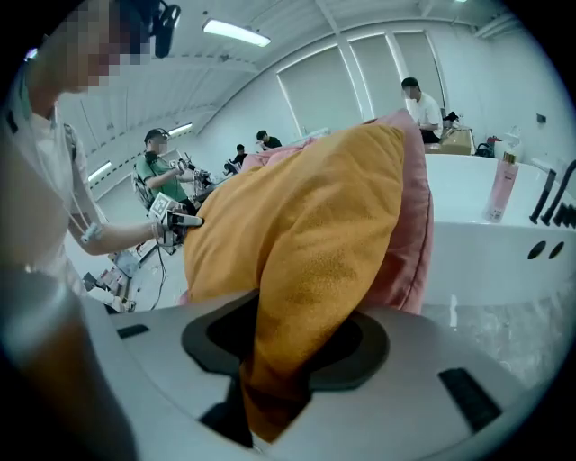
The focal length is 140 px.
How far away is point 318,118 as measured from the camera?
2764 millimetres

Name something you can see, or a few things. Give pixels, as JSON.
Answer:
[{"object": "pink cushion", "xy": [419, 216]}, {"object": "white counter", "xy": [504, 242]}, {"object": "pink bottle", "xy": [499, 185]}, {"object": "pillow", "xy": [315, 225]}]

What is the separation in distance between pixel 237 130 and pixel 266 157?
15.034ft

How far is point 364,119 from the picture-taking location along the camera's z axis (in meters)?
2.278

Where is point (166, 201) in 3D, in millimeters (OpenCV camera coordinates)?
(-366, -78, 331)

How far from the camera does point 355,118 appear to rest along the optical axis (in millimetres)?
2396

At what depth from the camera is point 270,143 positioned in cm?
291.3

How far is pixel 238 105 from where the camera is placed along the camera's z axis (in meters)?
3.185

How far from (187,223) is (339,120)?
3668 millimetres

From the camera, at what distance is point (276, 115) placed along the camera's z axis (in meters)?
3.068

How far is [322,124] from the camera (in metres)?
2.829

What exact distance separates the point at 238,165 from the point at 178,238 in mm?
1346

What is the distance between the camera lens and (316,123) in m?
2.879

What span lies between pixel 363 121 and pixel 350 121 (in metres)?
0.287

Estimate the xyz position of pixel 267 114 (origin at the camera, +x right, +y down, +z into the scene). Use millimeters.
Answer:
(-537, -3103, 3124)
